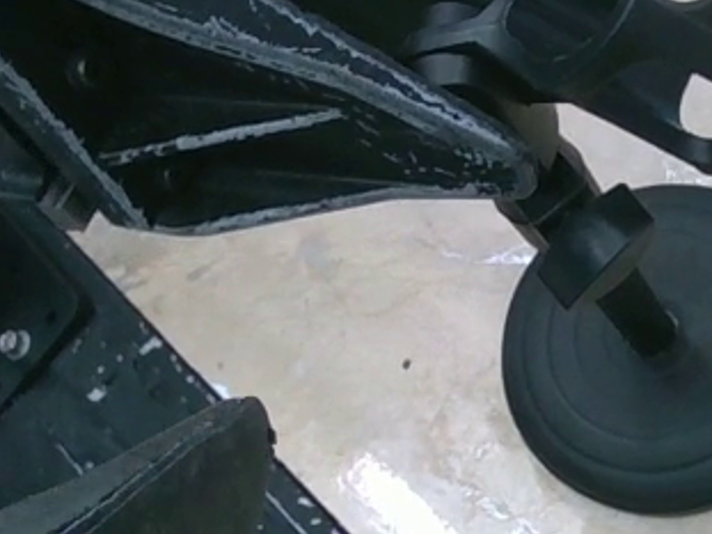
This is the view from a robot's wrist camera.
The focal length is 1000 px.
Let me know the depth of pixel (552,519). No need to be exact.
33 cm
Assess if pixel (37,351) is at a larger distance from the camera than pixel (527,200). Write 1 for yes and 0 for no.
1
Please tell me the depth of pixel (289,269) as seen from the camera. No need to be exact.
43 cm
Check: pixel (534,19) nearer than 10 cm to camera? Write 1 for yes and 0 for no.
0
Compute the norm of the vector from pixel (436,161) to pixel (37,351). No need to be exact.
33 cm
Please report the distance between the lens and pixel (653,399). No need to be exact.
31 cm
Checking: how far is pixel (527,200) from pixel (552,519)? No need to be exact.
17 cm
Give an estimate of the distance between pixel (534,19) and pixel (289,269). No need to be exact.
27 cm
